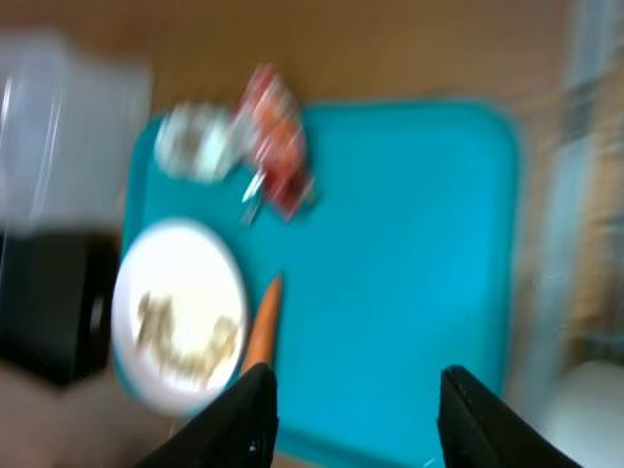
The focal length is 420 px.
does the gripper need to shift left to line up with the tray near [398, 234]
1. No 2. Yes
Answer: 1
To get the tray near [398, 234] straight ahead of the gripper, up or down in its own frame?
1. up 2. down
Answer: 2
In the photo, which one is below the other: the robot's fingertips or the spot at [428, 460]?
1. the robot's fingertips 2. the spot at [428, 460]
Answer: 2
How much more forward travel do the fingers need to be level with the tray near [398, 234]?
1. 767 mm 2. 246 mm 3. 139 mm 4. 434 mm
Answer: 2
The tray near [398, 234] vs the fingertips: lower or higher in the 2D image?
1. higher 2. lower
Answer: 1
